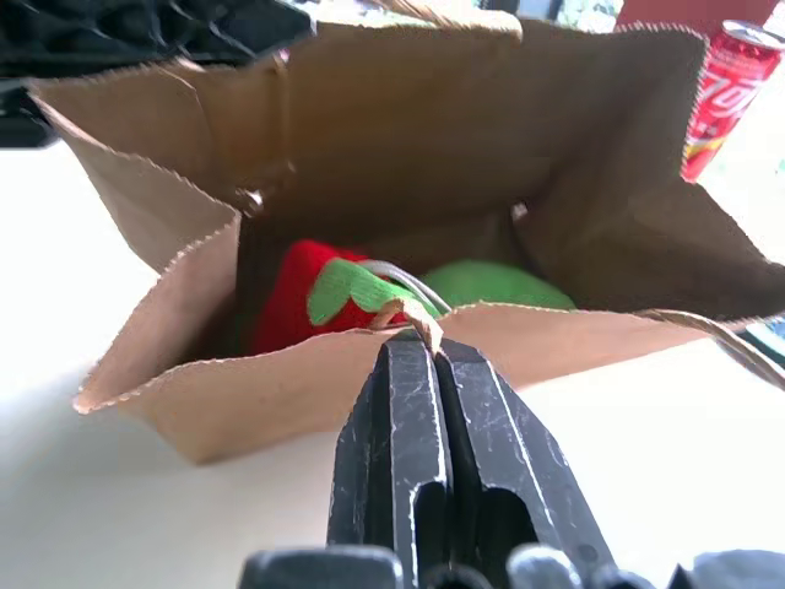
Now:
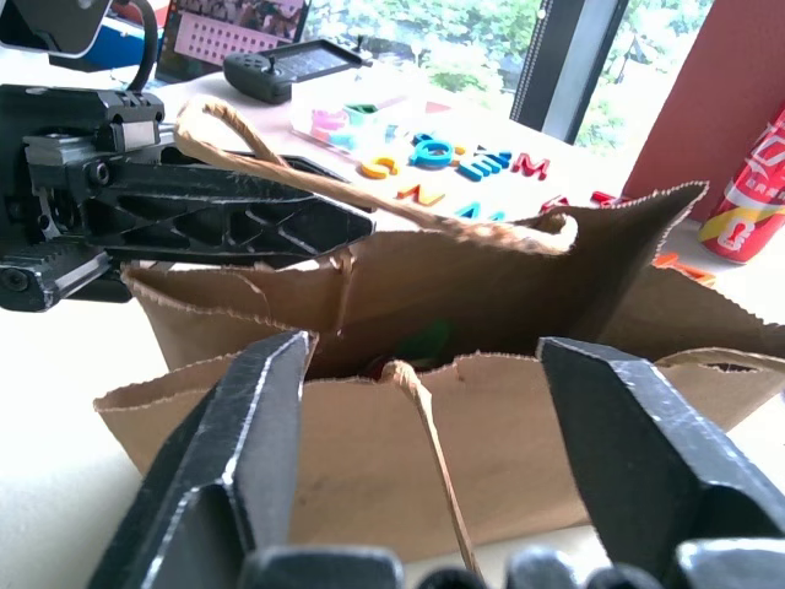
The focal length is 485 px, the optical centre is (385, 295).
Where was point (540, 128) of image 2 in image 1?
hidden
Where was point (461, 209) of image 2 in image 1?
hidden
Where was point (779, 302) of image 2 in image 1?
hidden
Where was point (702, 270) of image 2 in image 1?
hidden
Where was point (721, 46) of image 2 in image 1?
out of view
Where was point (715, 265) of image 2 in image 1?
hidden
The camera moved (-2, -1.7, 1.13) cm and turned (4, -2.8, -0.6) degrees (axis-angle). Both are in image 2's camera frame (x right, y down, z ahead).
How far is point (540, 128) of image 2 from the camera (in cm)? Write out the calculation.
In image 1: hidden, so can't triangulate
Depth ~ 84.6 cm
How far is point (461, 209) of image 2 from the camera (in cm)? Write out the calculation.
In image 1: hidden, so can't triangulate
Depth ~ 45.7 cm
